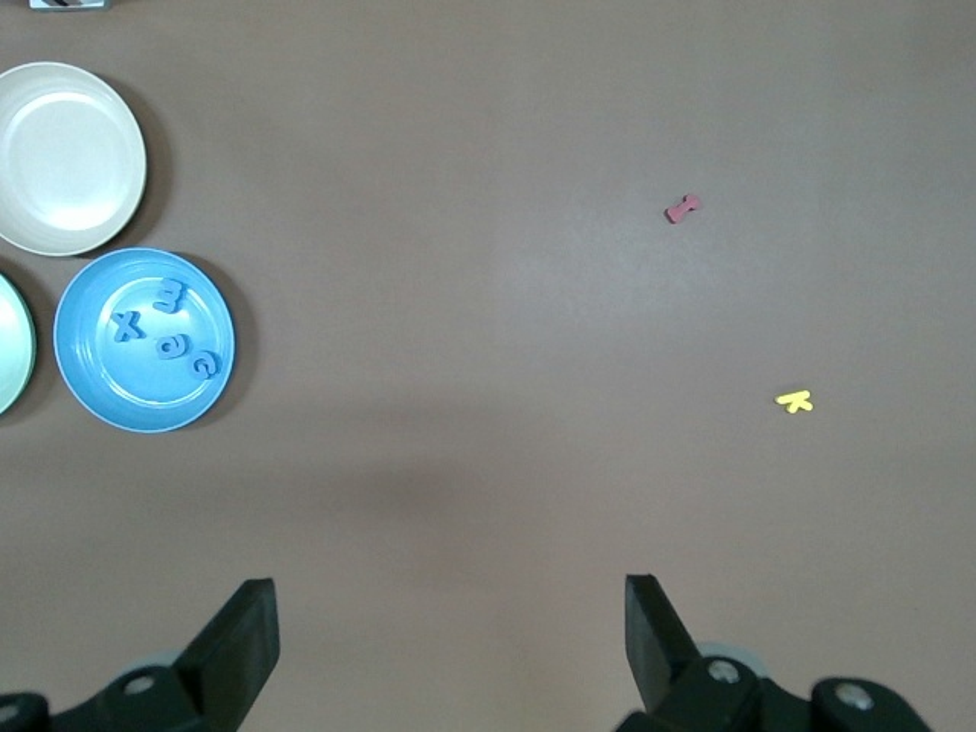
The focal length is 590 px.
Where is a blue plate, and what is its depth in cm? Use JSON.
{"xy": [144, 328], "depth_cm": 64.9}
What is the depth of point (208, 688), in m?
0.114
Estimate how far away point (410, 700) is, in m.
0.677
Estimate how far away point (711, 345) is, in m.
0.626
